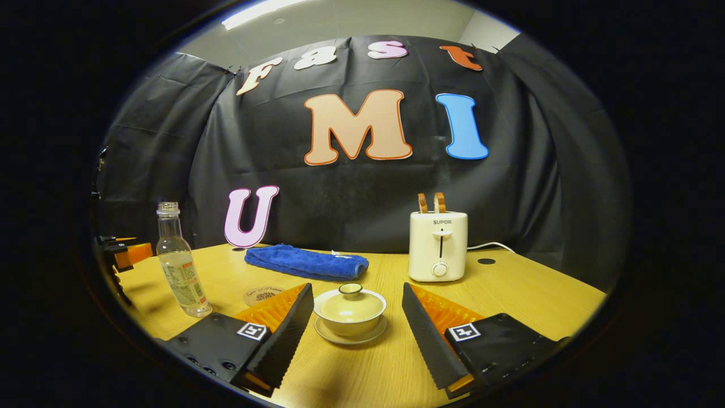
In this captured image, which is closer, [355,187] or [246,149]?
[355,187]

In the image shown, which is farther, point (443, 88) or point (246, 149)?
point (246, 149)

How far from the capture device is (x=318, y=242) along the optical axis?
0.701 meters

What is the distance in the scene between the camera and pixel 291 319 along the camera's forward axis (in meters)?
0.083

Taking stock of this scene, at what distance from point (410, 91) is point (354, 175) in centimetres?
44.3

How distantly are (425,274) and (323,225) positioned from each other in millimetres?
447

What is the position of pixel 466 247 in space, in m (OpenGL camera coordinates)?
(0.225, -0.096, -0.340)

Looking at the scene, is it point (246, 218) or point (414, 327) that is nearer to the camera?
point (414, 327)

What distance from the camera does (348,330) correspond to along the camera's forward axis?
6.48 inches

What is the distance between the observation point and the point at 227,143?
0.721 metres

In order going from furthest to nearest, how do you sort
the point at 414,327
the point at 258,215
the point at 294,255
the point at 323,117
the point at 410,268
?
the point at 258,215
the point at 323,117
the point at 294,255
the point at 410,268
the point at 414,327

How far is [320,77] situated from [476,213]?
899mm

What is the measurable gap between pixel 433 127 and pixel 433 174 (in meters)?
0.199

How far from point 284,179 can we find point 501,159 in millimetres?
859

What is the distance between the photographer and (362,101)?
0.572 metres

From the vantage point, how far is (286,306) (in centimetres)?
9.8

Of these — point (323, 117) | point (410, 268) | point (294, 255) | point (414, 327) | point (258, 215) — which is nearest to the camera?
point (414, 327)

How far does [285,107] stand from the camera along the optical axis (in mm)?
638

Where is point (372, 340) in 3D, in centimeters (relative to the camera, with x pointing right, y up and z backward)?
(1.4, -19.7, -17.8)

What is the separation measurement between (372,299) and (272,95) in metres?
0.997

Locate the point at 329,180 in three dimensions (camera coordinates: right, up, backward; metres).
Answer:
(-0.120, 0.115, -0.648)

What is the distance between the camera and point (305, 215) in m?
0.695

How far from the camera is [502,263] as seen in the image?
15.67 inches
